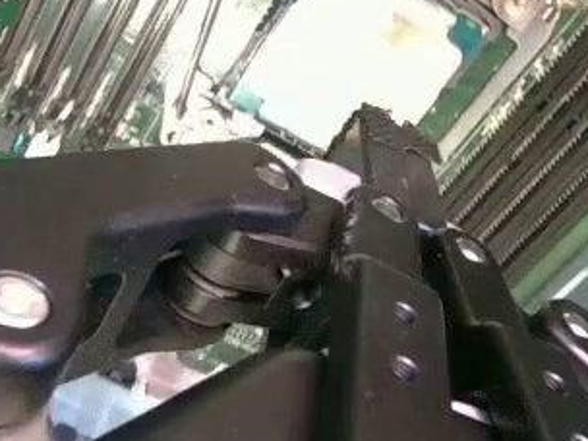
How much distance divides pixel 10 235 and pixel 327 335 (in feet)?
0.123

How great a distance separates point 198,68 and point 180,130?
0.065 ft

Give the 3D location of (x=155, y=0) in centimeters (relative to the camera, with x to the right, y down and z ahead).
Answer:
(-3.4, -5.5, 19.2)

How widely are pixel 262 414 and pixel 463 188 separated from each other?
0.496 feet

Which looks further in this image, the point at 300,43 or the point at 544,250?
the point at 544,250

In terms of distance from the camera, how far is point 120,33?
0.647 ft

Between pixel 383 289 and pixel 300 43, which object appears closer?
pixel 383 289

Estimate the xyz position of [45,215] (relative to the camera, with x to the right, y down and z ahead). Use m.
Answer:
(-0.026, -0.001, 0.083)

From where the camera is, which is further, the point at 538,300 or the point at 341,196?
the point at 538,300

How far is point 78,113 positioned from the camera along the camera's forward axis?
20.9 centimetres

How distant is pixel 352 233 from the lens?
109mm

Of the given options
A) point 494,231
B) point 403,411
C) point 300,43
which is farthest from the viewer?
point 494,231

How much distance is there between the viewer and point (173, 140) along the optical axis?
0.704ft

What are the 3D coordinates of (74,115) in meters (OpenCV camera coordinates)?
(-0.059, -0.028, 0.209)

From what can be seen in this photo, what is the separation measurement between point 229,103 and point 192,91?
0.034 feet

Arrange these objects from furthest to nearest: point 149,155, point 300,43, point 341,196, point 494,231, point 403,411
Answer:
point 494,231
point 300,43
point 341,196
point 149,155
point 403,411

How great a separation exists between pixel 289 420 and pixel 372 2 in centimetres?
12.9

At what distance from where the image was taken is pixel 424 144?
0.534 ft

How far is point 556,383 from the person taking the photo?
0.308 ft

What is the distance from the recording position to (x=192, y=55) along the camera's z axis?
19.9cm

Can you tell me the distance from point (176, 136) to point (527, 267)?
11.1 cm

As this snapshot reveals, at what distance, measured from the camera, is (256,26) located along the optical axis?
0.634 ft

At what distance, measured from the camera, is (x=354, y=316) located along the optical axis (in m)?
0.087
